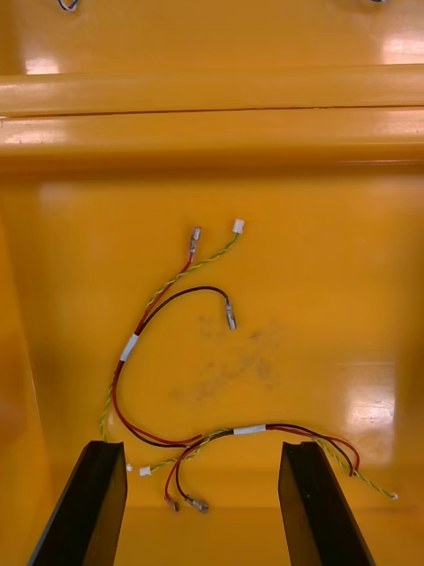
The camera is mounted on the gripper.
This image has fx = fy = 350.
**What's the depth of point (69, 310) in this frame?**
9.4 inches

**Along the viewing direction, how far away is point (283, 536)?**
10.4 inches

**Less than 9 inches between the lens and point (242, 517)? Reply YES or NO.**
NO

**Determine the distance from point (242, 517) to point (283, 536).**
1.3 inches

